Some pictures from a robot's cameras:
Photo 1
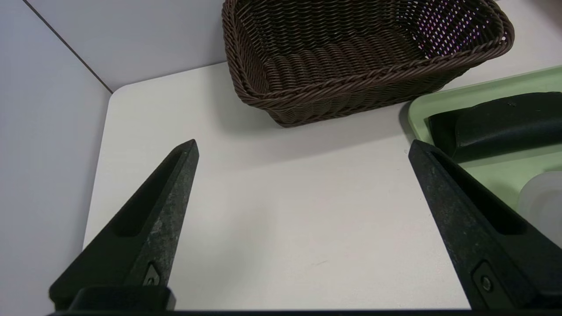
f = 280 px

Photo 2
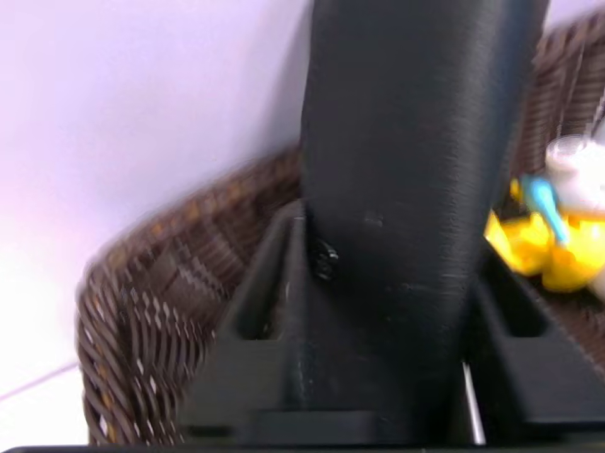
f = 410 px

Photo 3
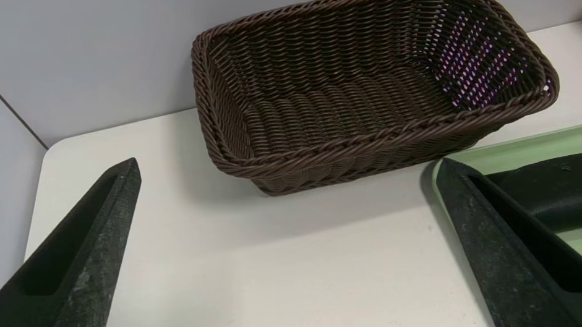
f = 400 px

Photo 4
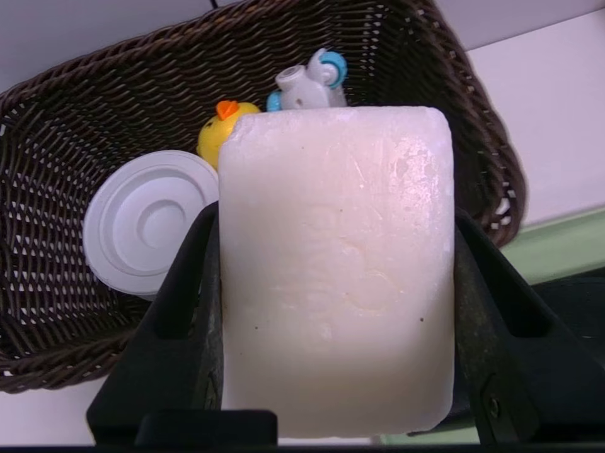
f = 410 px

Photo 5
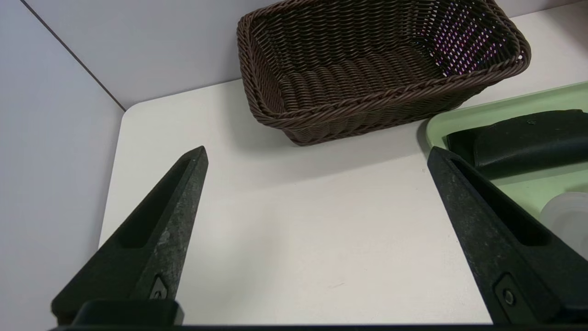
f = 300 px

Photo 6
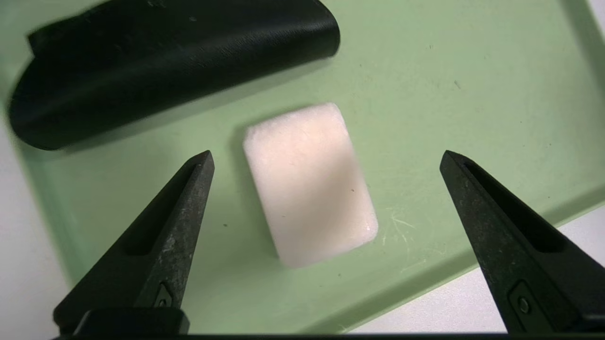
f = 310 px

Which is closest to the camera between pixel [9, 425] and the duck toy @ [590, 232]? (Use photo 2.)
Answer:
the duck toy @ [590, 232]
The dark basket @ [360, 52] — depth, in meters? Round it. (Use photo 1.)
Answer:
about 0.42 metres
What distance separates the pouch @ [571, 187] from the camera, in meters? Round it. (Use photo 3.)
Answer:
about 0.36 metres
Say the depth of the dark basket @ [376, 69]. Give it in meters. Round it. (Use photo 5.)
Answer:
about 0.44 metres
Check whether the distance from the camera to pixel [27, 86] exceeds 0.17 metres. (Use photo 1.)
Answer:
yes
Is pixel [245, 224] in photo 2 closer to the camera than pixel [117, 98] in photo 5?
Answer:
yes
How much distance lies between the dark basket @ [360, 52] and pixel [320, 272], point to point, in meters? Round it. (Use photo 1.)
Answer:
about 0.31 metres
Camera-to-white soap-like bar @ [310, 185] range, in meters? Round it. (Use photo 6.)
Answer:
about 0.17 metres
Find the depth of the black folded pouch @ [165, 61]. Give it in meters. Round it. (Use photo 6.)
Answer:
about 0.16 metres
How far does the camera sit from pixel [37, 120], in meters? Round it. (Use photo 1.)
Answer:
about 0.33 metres
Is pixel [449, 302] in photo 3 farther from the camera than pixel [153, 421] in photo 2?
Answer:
yes
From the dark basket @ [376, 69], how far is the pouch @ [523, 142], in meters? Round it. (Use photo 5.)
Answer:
about 0.21 metres
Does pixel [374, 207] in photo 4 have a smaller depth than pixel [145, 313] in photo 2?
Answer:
yes
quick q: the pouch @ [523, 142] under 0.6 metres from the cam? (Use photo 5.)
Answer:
yes
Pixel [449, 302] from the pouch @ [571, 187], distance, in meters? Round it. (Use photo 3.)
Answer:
about 0.14 metres
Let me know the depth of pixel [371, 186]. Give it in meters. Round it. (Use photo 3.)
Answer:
about 0.42 metres
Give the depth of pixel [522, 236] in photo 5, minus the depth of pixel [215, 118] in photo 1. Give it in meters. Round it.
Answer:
-0.33 metres
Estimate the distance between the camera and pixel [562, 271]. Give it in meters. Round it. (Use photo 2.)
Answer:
about 0.19 metres
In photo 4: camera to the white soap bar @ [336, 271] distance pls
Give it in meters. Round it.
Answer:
about 0.09 metres
